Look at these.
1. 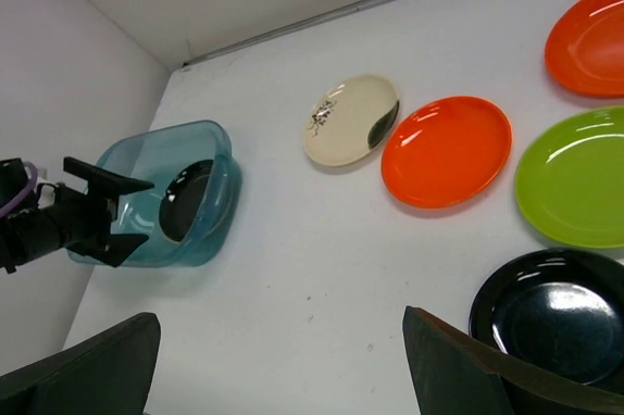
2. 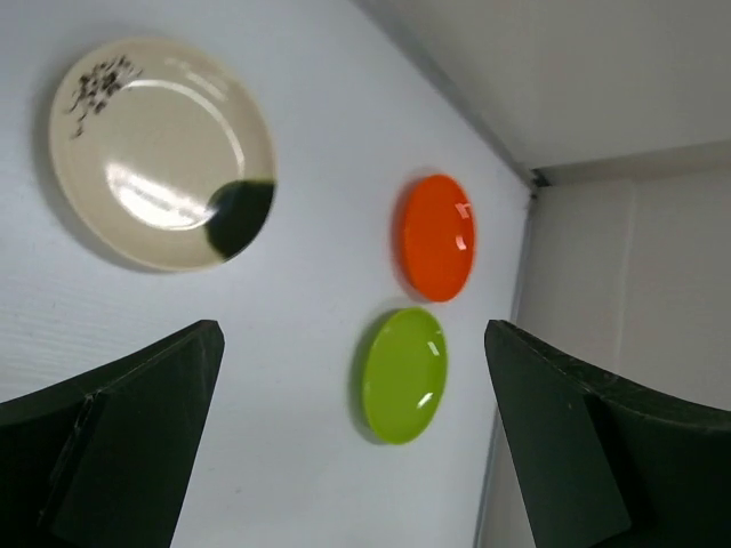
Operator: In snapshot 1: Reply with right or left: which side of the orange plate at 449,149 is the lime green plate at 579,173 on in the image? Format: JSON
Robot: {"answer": "right"}
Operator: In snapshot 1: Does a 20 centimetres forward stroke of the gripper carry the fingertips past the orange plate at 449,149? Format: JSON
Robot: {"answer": false}
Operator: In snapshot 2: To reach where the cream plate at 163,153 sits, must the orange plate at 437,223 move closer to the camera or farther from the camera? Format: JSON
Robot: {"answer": "closer"}
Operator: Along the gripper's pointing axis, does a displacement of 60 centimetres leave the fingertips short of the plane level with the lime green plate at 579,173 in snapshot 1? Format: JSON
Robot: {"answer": false}
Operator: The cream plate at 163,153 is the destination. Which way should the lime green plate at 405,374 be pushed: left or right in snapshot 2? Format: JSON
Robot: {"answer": "left"}
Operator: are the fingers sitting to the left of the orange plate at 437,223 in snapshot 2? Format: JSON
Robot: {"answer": true}
